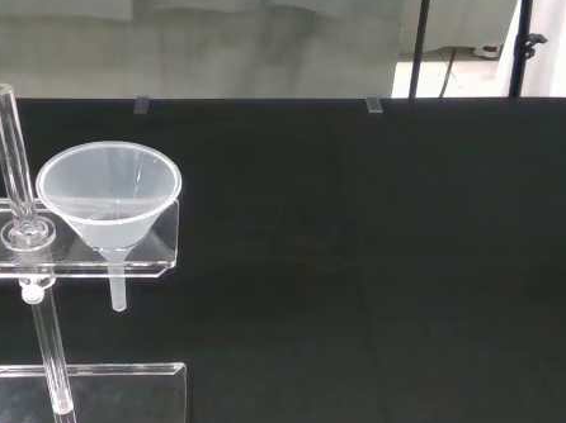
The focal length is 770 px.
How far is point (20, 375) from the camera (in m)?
0.66
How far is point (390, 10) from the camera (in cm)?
122.3
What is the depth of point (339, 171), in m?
0.92
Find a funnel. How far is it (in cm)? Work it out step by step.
Pixel: (109, 188)
Opposite edges: (37, 184), (146, 235)
Size in the image = √((146 - 37)² + (235 - 184)²) = 120 px
True size ≈ 7.4 cm
Distance = focal length · true size / size in the image = 770 · 7.4 / 120 = 47.5 cm
